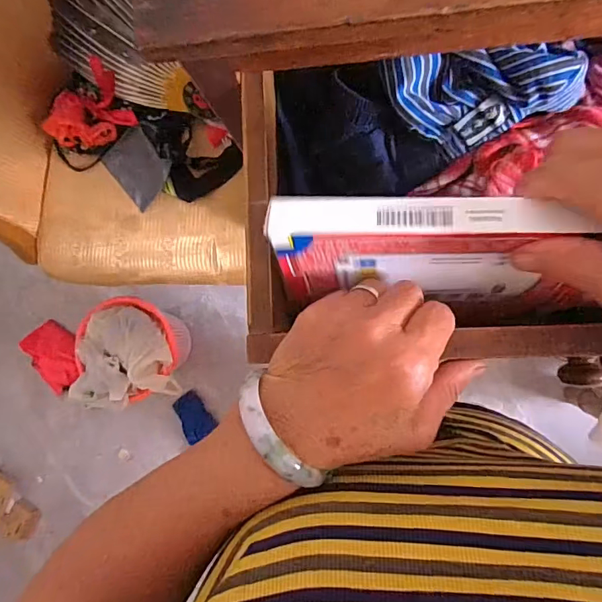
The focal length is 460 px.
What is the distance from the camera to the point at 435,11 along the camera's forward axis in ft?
0.687

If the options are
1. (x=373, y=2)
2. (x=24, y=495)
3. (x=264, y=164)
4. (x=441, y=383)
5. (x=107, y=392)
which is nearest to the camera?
(x=373, y=2)

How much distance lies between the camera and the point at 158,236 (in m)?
0.960

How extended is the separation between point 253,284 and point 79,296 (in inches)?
56.56

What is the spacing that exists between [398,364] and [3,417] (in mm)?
1666

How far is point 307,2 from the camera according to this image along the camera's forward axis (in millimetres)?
220

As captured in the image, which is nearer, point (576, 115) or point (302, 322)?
point (302, 322)

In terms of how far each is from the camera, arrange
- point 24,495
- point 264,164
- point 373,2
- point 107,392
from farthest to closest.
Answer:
point 24,495 → point 107,392 → point 264,164 → point 373,2

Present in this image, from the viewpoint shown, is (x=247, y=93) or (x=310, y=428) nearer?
(x=310, y=428)

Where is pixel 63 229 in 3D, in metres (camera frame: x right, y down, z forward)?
(-0.518, -0.157, 0.982)

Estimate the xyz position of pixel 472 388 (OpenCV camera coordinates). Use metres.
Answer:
(0.466, 0.236, 1.263)

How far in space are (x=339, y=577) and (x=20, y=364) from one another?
1.606 meters

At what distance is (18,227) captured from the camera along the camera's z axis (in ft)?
3.106

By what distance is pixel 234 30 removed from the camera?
8.70 inches

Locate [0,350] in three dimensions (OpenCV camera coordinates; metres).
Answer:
(-1.005, 0.163, 1.520)

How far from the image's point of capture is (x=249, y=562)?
0.758 ft

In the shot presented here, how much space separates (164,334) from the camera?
3.823 ft

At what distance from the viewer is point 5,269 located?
1539 mm

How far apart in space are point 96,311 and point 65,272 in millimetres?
201

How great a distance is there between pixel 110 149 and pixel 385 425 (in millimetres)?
923

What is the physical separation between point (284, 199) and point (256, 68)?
0.314 feet

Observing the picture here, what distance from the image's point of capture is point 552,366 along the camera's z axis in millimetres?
1225

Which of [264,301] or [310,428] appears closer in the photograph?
[310,428]
